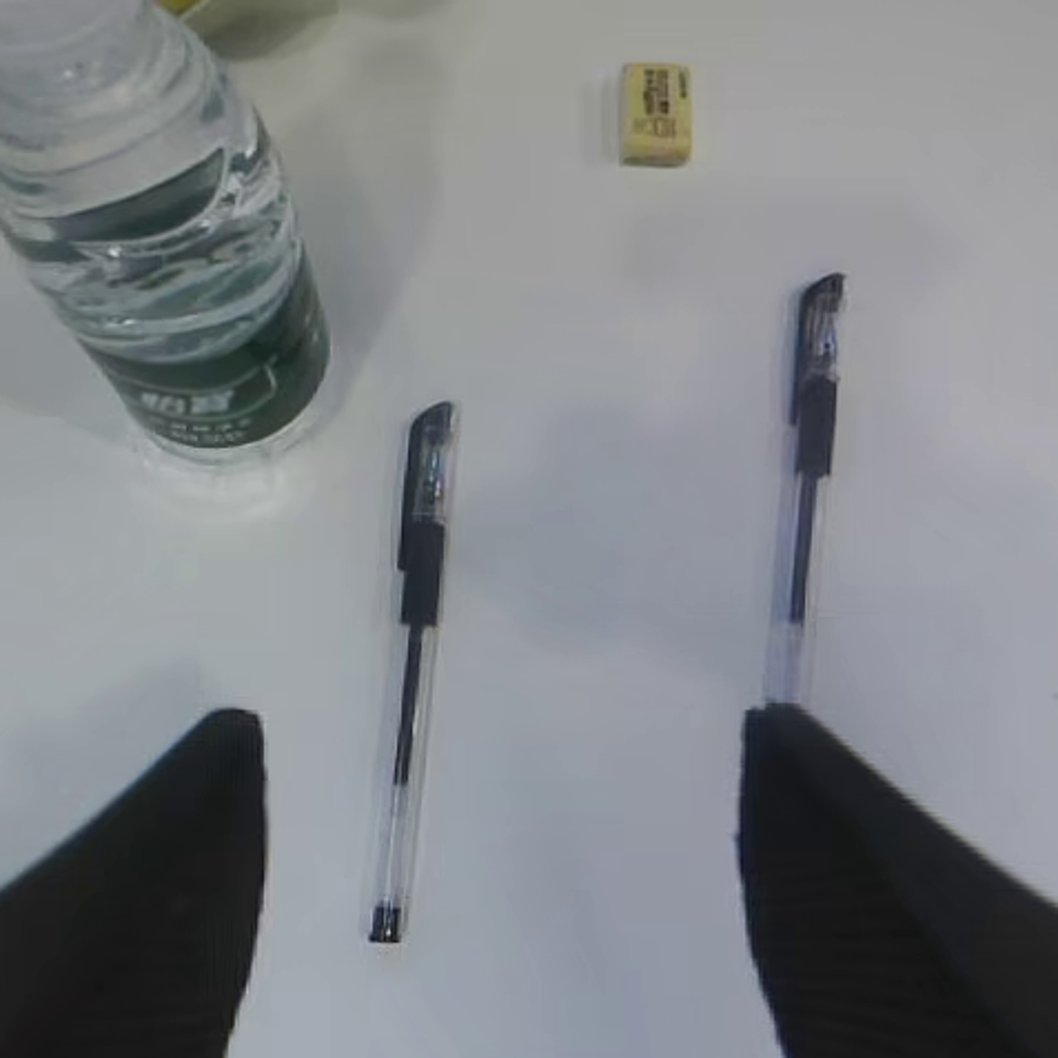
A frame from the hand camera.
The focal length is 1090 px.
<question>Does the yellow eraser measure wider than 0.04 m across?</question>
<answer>No.</answer>
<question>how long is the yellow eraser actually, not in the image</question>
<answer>About 0.035 m.</answer>
